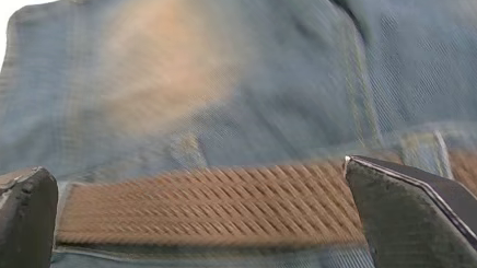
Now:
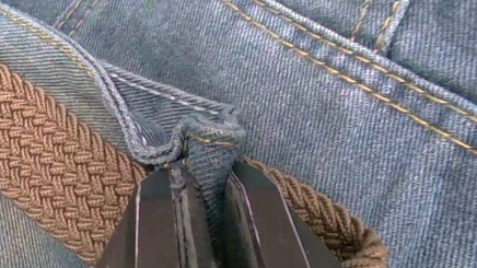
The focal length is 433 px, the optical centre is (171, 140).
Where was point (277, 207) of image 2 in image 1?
out of view
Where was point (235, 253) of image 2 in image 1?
on the gripper
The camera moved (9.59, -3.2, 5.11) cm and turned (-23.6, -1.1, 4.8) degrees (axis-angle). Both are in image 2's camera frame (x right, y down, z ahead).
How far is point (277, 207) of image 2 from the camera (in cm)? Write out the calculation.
Same point in image 1: out of view, so can't triangulate
Depth ≈ 7.3 cm
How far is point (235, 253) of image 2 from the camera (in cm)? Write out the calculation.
Same point in image 1: it moves with the camera, so can't triangulate
Depth ≈ 7.3 cm
